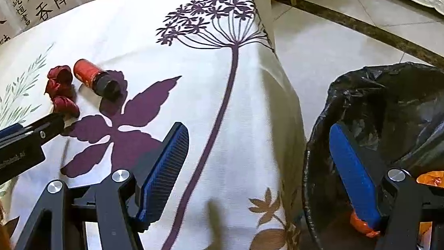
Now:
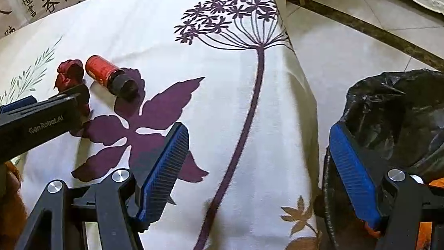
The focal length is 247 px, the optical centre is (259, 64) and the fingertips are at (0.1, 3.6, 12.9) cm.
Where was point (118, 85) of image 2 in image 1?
[101, 86]
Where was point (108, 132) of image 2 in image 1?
[93, 131]
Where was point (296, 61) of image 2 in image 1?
[273, 58]
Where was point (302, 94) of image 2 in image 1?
[279, 91]
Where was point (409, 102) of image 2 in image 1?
[395, 96]
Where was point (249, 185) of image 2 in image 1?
[219, 178]
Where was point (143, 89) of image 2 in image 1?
[125, 89]
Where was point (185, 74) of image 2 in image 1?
[164, 74]
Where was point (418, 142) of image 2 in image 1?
[405, 136]
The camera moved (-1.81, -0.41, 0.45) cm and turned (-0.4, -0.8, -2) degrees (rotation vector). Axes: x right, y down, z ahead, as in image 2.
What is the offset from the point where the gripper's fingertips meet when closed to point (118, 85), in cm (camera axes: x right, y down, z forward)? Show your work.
Same point in image 1: (101, 86)
Lens distortion: too large to triangulate
Depth by eye ≈ 17.5 cm
Right of the camera ≈ -11.4 cm
Down from the camera ≈ 1.7 cm
From the fingertips = (right, down, depth) − fingertips = (-11.4, 1.7, 17.5) − (0.1, 3.6, 12.9) = (-11.5, -1.9, 4.6) cm
Between the fingers? no
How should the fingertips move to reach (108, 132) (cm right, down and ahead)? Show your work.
Same point in image 1: (93, 131)
Lens distortion: too large to triangulate
Depth by eye ≈ 16.4 cm
Right of the camera ≈ -12.0 cm
Down from the camera ≈ 5.4 cm
From the fingertips = (right, down, depth) − fingertips = (-12.0, 5.4, 16.4) − (0.1, 3.6, 12.9) = (-12.1, 1.8, 3.5) cm
Between the fingers? no
